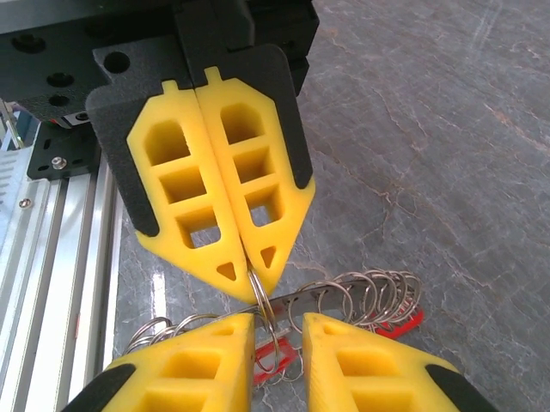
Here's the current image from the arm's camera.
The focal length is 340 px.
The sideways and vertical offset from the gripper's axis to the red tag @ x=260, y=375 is 1.2 centimetres left and 12.9 centimetres down.
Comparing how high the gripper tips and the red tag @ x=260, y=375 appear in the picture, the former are higher.
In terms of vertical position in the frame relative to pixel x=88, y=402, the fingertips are further up.
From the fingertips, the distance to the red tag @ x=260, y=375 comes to 15.4 centimetres.
